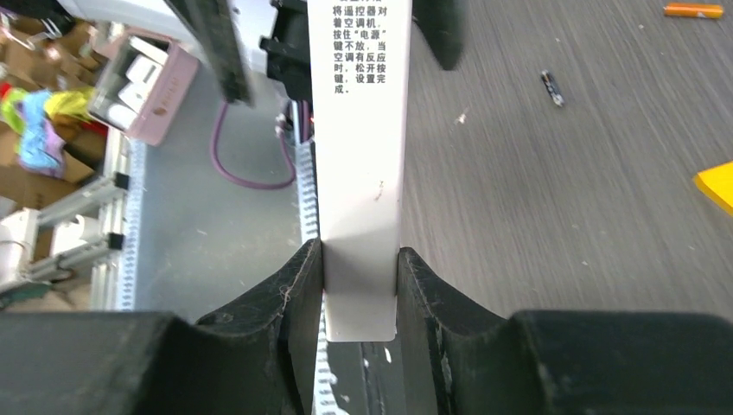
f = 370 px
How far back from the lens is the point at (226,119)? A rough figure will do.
610 mm
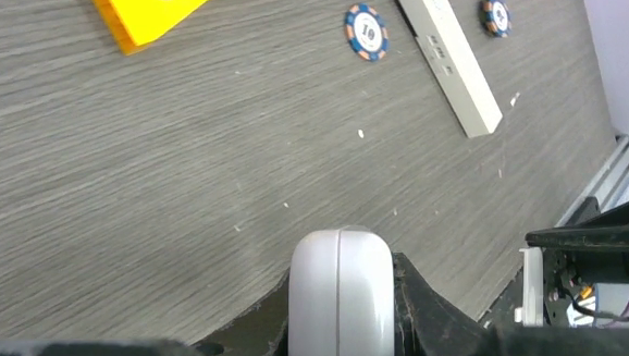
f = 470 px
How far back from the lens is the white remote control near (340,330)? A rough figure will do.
76 mm
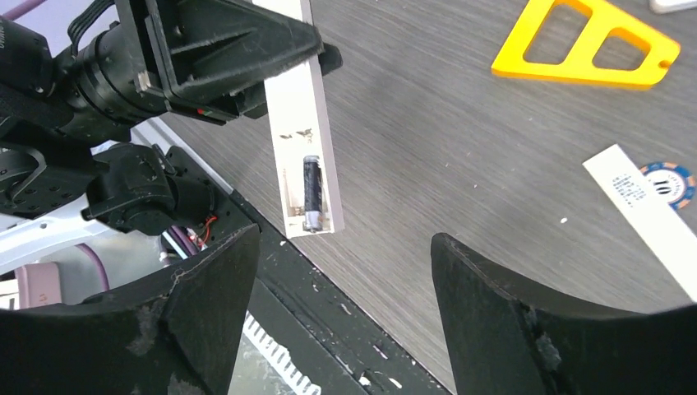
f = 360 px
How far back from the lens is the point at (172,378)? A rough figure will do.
79 mm
